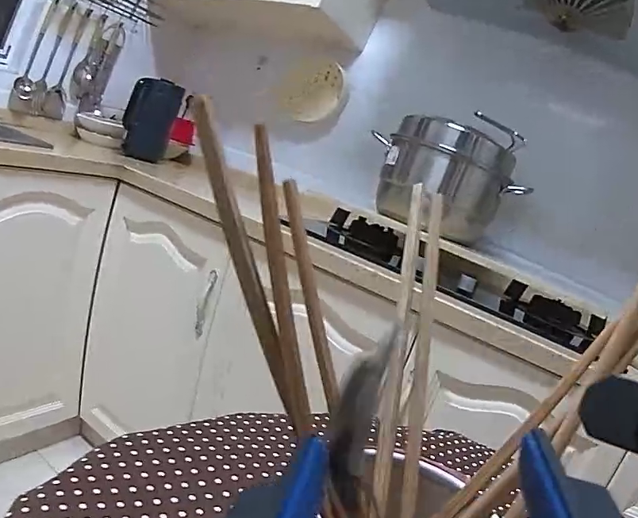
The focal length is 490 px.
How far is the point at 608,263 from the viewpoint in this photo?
109.0cm

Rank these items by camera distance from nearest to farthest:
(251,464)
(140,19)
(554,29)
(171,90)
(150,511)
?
(150,511)
(251,464)
(554,29)
(171,90)
(140,19)

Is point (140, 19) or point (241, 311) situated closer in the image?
point (241, 311)

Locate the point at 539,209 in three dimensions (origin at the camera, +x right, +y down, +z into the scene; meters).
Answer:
(0.564, -0.139, 1.172)

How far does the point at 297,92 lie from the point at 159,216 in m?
0.65

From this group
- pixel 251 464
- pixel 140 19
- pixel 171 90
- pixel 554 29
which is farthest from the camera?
pixel 140 19

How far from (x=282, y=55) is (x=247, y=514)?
62.46 inches

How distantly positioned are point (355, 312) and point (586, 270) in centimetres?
67.7

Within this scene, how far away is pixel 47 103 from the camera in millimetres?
1378

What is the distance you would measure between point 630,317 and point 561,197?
3.670ft

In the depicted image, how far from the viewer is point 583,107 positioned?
1.11 m

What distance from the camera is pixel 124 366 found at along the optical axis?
1.15m

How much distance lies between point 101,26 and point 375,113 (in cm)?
101.0

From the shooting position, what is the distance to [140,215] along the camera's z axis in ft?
3.60

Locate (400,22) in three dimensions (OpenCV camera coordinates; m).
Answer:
(0.209, -0.713, 1.330)

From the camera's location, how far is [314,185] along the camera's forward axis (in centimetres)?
145.2

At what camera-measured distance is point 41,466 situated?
3.605 ft

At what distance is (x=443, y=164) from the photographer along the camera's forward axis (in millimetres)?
965

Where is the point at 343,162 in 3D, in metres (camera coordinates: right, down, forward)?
(0.067, -0.283, 1.411)

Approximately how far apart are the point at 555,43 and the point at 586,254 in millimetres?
596

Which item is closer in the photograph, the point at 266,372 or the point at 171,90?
the point at 266,372

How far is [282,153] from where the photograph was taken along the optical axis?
1.50 m
